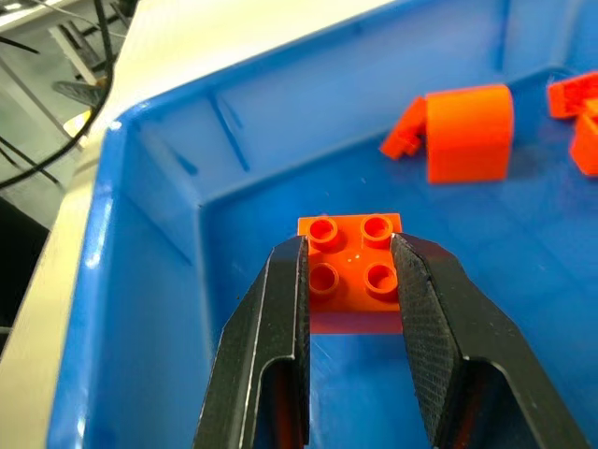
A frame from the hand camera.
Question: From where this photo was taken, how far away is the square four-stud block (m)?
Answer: 0.103 m

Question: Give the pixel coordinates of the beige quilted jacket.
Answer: I don't see the beige quilted jacket anywhere in the frame.

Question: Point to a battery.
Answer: I'd need a view that shows the battery, and this one doesn't.

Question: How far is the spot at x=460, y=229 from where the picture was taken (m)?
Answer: 0.157 m

